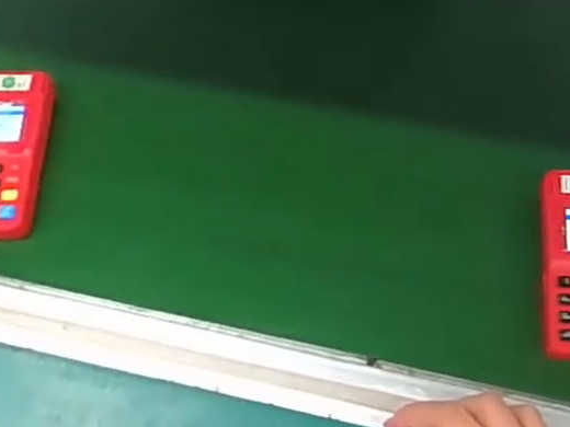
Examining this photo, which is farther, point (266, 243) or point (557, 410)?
point (266, 243)

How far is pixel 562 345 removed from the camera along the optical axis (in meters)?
0.47

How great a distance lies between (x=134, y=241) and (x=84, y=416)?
127mm

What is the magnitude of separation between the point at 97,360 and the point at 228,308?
0.09 m

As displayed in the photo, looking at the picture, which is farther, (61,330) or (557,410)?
(61,330)

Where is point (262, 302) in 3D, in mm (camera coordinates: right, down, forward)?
(-14, 59, 535)

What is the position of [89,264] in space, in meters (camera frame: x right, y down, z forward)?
(-0.131, 0.035, 0.559)

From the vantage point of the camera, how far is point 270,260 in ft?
1.76

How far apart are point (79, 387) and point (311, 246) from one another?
0.17m

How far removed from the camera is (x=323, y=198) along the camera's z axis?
525mm

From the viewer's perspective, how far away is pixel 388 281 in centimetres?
51.3

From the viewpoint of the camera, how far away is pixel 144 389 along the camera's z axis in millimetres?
488

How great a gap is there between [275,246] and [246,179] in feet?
0.16

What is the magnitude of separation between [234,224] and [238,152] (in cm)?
4.9

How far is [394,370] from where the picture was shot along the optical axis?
1.587 ft

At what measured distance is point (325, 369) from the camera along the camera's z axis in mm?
488

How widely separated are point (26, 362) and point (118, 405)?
67 mm

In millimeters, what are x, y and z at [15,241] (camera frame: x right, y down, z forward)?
(-178, 19, 554)

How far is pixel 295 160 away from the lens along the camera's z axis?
21.06 inches

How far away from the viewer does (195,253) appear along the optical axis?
552 millimetres
